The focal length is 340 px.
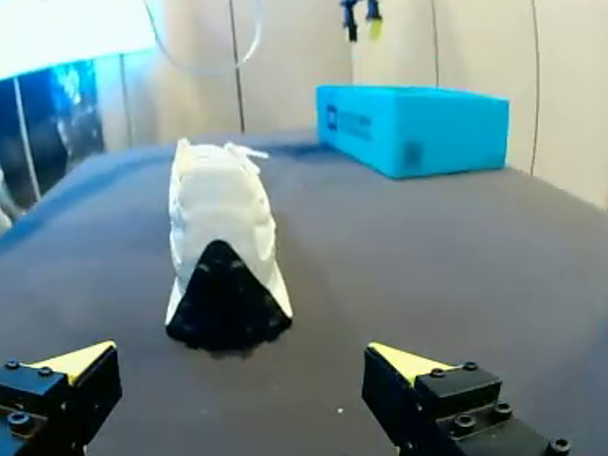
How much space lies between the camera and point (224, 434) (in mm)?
157

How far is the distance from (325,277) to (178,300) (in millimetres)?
128

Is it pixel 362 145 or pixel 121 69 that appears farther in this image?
pixel 121 69

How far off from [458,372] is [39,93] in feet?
7.405

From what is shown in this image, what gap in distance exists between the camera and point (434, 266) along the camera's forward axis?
1.030 feet

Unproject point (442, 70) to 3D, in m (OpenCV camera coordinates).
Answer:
(1.039, -1.103, 2.151)

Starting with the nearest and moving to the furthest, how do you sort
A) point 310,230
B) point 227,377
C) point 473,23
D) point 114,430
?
point 114,430 < point 227,377 < point 310,230 < point 473,23

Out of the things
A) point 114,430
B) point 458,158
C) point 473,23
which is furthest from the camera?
point 473,23

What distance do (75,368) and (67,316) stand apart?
0.205 m

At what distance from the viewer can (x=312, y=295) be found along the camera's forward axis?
0.913 ft

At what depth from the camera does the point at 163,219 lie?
1.401 ft

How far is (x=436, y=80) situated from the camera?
2192 millimetres

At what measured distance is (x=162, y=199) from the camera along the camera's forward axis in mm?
494

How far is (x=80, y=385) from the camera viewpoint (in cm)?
7.6

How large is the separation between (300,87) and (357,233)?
1.718 metres

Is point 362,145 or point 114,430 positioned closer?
point 114,430

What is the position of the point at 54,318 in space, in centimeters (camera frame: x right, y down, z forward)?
(-21.0, 8.0, 23.0)

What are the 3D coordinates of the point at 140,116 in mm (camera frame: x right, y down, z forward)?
(-984, -699, 1865)

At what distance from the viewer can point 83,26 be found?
133.8 centimetres

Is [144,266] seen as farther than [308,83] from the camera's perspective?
No

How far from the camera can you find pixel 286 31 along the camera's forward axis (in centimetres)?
174.4

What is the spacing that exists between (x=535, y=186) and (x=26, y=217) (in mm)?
913

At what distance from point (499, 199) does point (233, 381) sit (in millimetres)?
463
